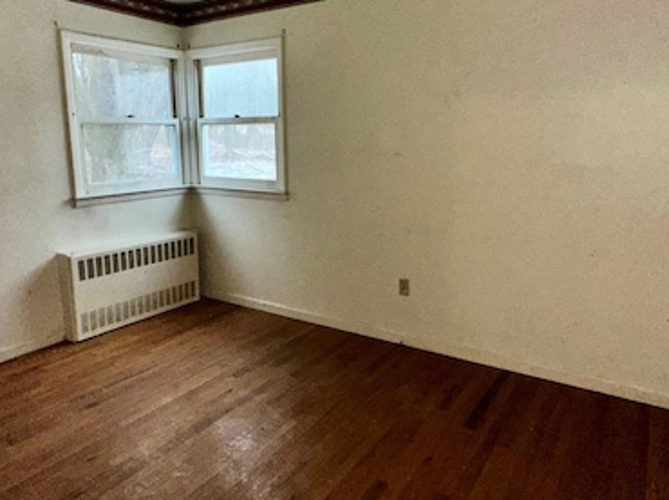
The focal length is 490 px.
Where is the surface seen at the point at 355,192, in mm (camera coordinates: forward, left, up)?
(3270, -139, 403)

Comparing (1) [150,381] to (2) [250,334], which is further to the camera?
(2) [250,334]

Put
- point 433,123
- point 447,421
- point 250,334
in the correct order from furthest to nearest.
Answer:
point 250,334 → point 433,123 → point 447,421

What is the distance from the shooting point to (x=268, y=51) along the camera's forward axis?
345 centimetres

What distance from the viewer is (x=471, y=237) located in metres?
2.89

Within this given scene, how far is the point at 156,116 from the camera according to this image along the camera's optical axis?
150 inches

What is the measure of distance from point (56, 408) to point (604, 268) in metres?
2.91

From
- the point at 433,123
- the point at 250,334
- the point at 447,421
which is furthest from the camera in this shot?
the point at 250,334

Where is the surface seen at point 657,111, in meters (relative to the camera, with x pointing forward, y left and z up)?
(2.27, -1.53, 0.67)

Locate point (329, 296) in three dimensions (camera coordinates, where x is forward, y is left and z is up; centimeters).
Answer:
(356, 3, -33)

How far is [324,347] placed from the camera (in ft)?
10.7

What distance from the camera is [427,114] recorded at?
2.89 meters

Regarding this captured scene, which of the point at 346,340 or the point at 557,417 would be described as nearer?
the point at 557,417

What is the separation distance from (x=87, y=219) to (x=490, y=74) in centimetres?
282

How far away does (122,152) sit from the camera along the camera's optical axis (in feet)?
11.8

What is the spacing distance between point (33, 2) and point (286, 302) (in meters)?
2.59

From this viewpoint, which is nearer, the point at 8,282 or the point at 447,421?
the point at 447,421

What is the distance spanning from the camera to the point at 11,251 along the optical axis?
3.00 meters

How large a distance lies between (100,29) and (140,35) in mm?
338

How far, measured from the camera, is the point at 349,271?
3420mm

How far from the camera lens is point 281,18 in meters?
3.32

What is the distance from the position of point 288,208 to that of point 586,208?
1.98 m

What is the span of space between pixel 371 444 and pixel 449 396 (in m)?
0.60
